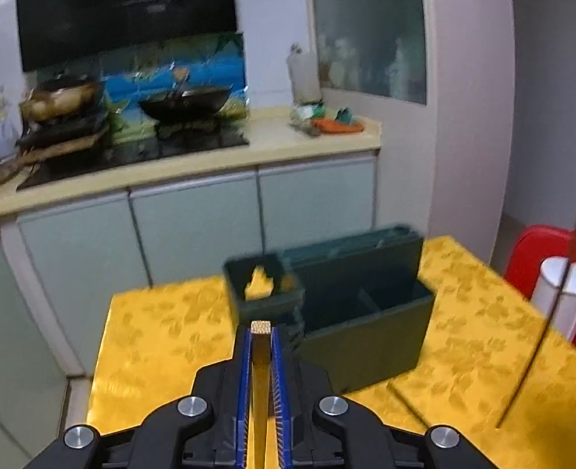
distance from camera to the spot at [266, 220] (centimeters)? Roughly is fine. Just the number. 107
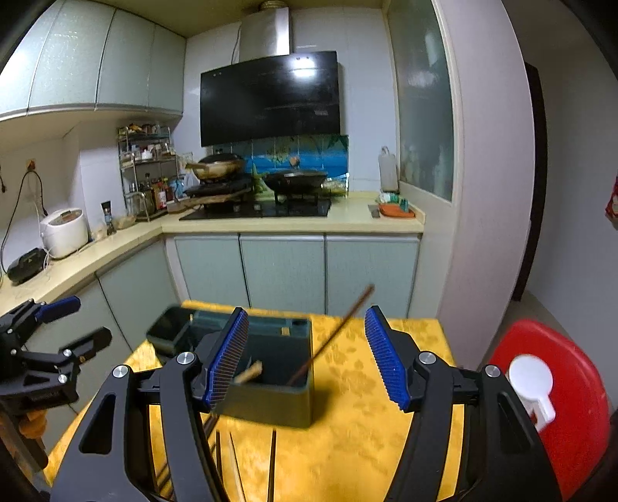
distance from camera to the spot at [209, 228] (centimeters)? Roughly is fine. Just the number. 99
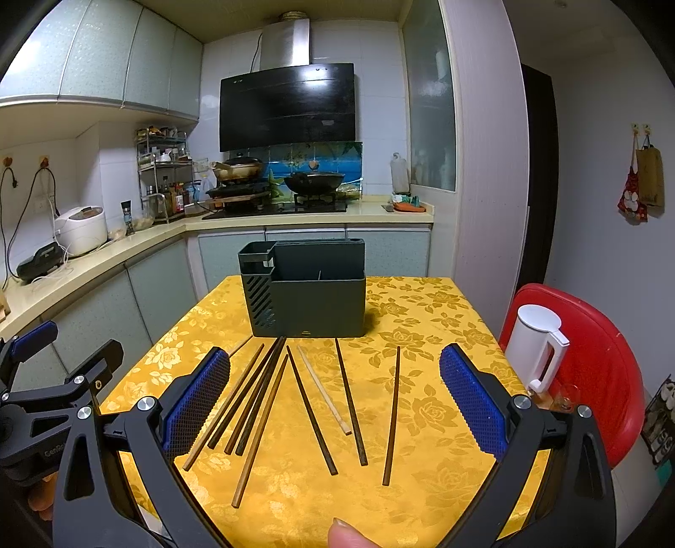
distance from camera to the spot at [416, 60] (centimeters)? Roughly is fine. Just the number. 102
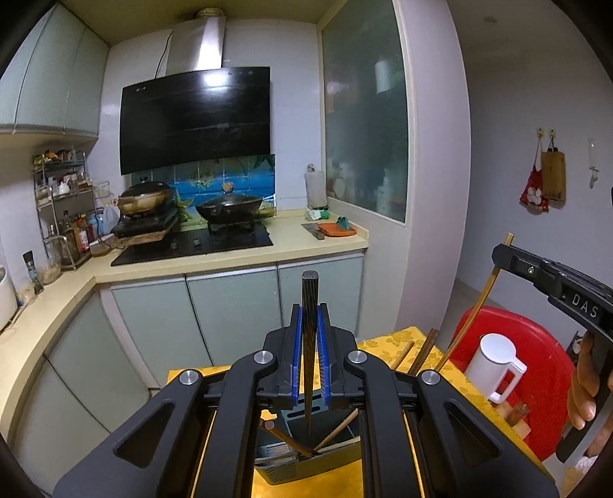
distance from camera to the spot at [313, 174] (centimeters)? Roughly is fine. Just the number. 129
